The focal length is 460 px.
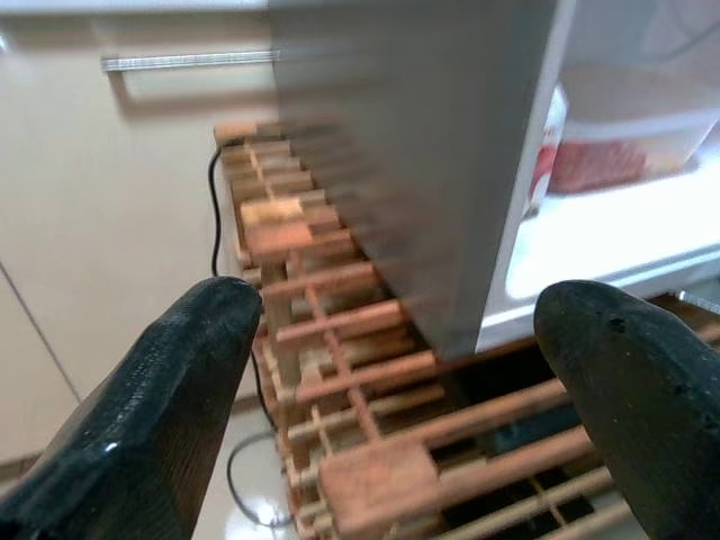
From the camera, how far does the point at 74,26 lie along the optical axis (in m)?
0.447

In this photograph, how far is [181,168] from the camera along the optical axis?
0.564 meters

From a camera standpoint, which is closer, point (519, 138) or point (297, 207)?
point (519, 138)

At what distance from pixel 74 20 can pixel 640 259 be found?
547mm

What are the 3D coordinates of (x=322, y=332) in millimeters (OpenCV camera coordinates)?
(-24, 44, 294)

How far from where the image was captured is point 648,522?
7.2 cm

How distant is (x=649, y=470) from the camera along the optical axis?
0.070m

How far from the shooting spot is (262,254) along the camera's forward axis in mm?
360

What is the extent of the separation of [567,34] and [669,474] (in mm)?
128

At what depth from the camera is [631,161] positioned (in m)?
0.369

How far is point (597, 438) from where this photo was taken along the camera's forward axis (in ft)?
0.277

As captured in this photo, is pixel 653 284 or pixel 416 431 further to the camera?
pixel 653 284

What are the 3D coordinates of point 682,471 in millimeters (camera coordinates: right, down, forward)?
(46, 30, 64)

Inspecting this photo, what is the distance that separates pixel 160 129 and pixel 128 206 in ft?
0.360

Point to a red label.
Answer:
[543, 165]

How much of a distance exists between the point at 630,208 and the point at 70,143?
0.573 m

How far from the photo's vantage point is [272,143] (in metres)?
0.550

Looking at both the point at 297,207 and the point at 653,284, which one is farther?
the point at 297,207
